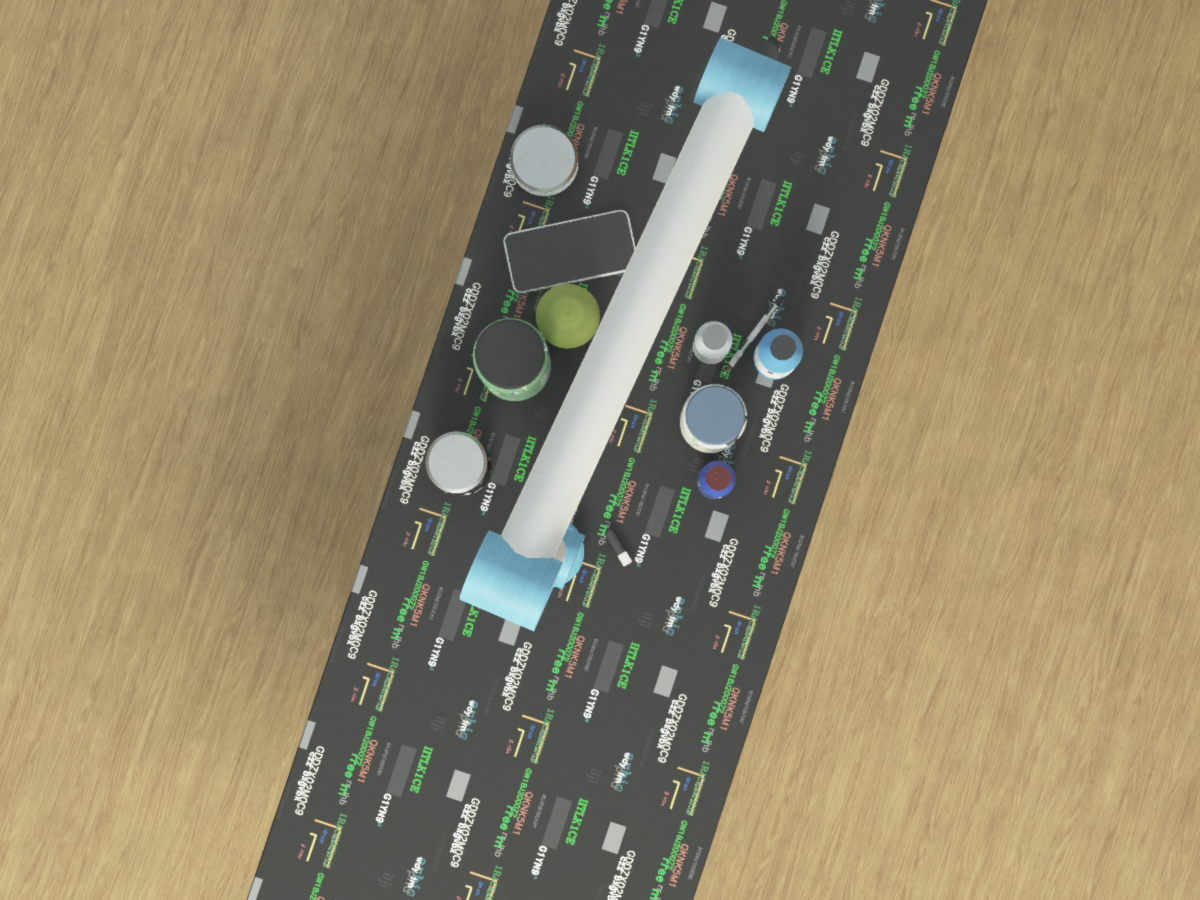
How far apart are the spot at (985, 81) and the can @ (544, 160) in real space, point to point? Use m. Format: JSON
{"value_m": 1.25}
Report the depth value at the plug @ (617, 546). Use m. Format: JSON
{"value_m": 2.77}
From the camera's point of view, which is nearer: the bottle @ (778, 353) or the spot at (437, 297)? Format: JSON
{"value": "bottle @ (778, 353)"}
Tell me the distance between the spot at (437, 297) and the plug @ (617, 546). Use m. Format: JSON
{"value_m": 1.09}
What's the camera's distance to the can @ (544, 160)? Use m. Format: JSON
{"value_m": 2.77}
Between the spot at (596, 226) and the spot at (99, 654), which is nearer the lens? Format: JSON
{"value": "spot at (596, 226)"}
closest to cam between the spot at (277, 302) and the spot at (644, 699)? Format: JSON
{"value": "spot at (644, 699)"}
